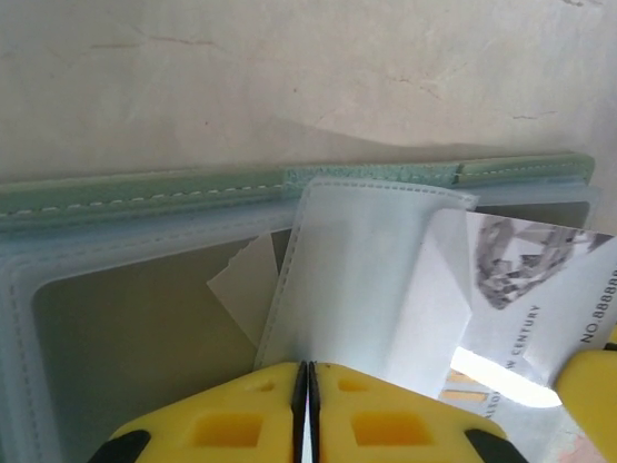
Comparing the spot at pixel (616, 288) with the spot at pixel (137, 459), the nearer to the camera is the spot at pixel (137, 459).
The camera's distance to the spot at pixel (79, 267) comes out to 7 cm.
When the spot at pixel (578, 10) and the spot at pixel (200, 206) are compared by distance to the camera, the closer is the spot at pixel (200, 206).
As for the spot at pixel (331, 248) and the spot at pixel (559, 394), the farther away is the spot at pixel (559, 394).
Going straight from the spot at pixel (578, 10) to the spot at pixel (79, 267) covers 12 cm.
